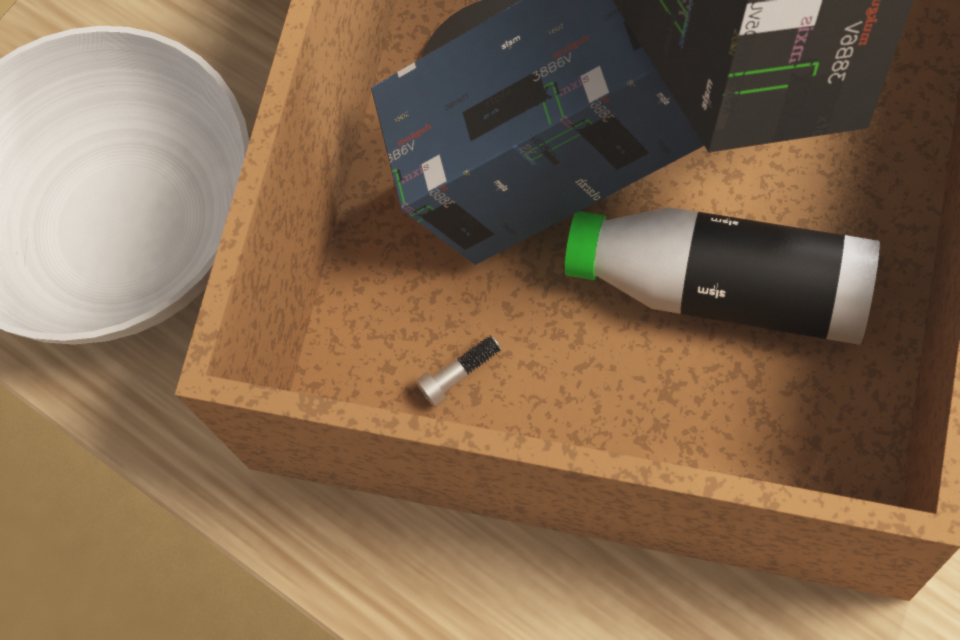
Distance to the spot at pixel (194, 548) exceeds distance to the bolt at (456, 371) by how much? Round it.
=> 90 centimetres.
Please report the distance between the lens and the spot at pixel (763, 577). Round it.
=> 68 centimetres.
How far is the bottle at (731, 269) from where the picture was taken? Round it.
=> 68 centimetres.
Which is nearer to the camera, would you say: the bowl at (110, 182) or the spot at pixel (280, 217)?
=> The spot at pixel (280, 217).
Can you tell if the spot at pixel (458, 28) is more than 100 centimetres away from the camera?
=> No.
Estimate, in the real 3D scene, the distance from the bottle at (731, 269) to the bolt at (456, 371). Round it.
=> 13 centimetres.
depth from camera for the spot at pixel (923, 254)
Round it.
=> 72 centimetres.
